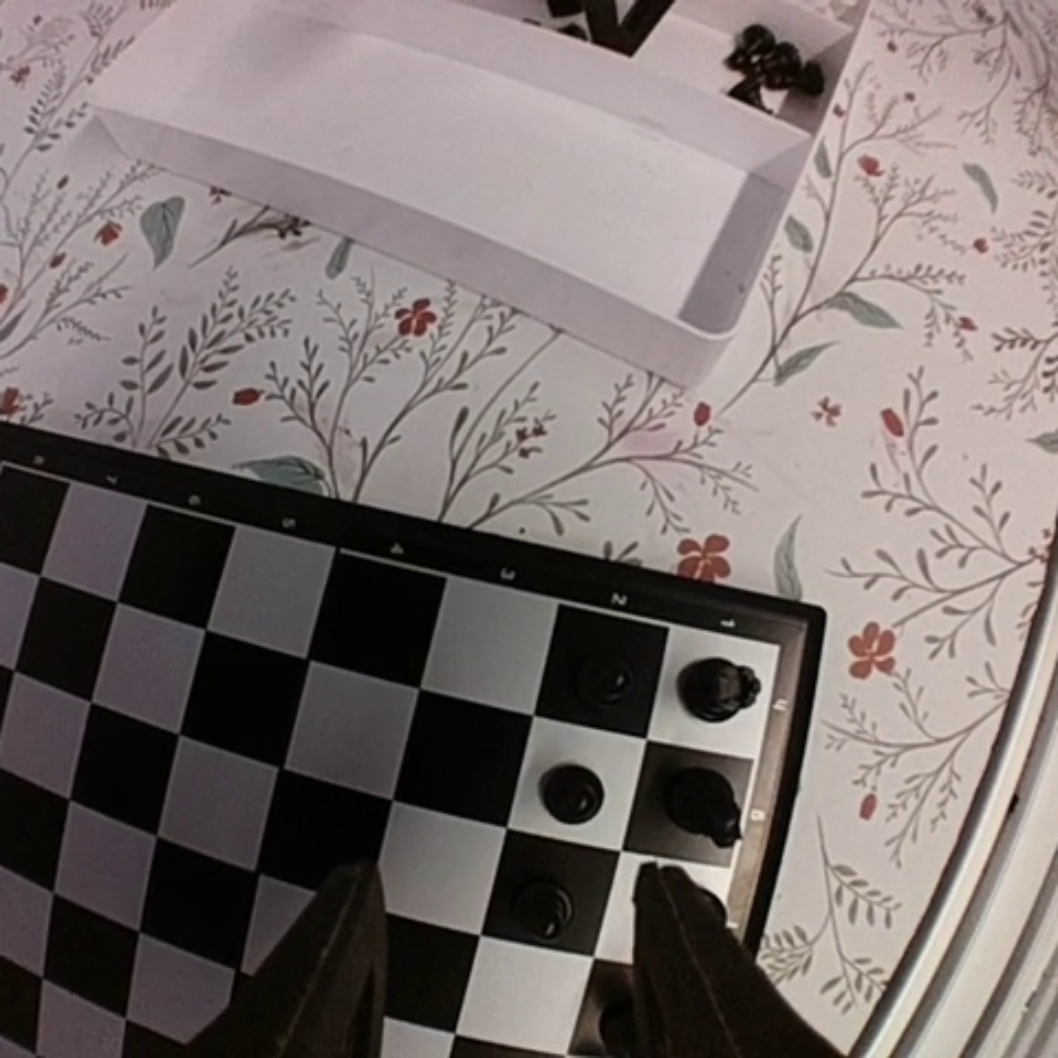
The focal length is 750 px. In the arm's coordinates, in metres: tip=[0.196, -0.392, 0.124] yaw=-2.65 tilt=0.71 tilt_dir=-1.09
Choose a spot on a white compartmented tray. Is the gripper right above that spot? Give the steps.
White compartmented tray: pixel (589, 186)
Going straight down, the gripper lands at: (507, 812)
Gap right in the image ≈ 0.030 m
Gap up in the image ≈ 0.211 m
Image right, in the arm's axes = (cos(yaw), sin(yaw)) = (cos(-2.65), sin(-2.65)) = (-0.882, -0.472)
Image up, in the arm's axes = (-sin(yaw), cos(yaw)) = (0.472, -0.882)
Move = gap right × image right + gap up × image up = 0.030 × (-0.882, -0.472) + 0.211 × (0.472, -0.882) = (0.073, -0.200) m
Goal = tip + move = (0.196, -0.392) + (0.073, -0.200) = (0.269, -0.592) m
Length of the move = √(0.073² + (-0.200)²) = 0.213 m
Lined up (within 0.02 m)? 0.213 ≥ 0.02, so no
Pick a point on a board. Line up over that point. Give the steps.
Board: pixel (208, 688)
Going straight down, the gripper lands at: (507, 812)
Gap right in the image ≈ -0.085 m
Gap up in the image ≈ 0.032 m
Image right, in the arm's axes = (cos(yaw), sin(yaw)) = (cos(-2.65), sin(-2.65)) = (-0.882, -0.472)
Image up, in the arm's axes = (-sin(yaw), cos(yaw)) = (0.472, -0.882)
Move = gap right × image right + gap up × image up = -0.085 × (-0.882, -0.472) + 0.032 × (0.472, -0.882) = (0.090, 0.012) m
Goal = tip + move = (0.196, -0.392) + (0.090, 0.012) = (0.286, -0.380) m
Length of the move = √(0.090² + 0.012²) = 0.091 m
Lined up before moving (within 0.02 m)? 0.091 ≥ 0.02, so no
